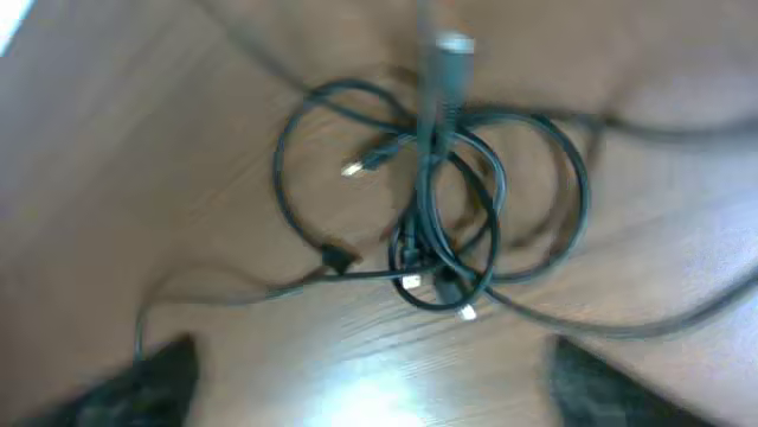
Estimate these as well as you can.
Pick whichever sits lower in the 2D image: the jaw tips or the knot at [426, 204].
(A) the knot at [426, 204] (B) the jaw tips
B
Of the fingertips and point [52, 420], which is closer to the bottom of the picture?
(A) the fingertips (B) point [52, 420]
B
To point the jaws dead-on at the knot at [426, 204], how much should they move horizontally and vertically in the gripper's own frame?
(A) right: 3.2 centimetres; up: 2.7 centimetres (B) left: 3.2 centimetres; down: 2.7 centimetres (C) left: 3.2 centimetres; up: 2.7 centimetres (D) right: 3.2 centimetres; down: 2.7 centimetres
D
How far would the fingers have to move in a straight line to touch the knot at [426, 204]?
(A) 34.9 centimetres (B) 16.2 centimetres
B
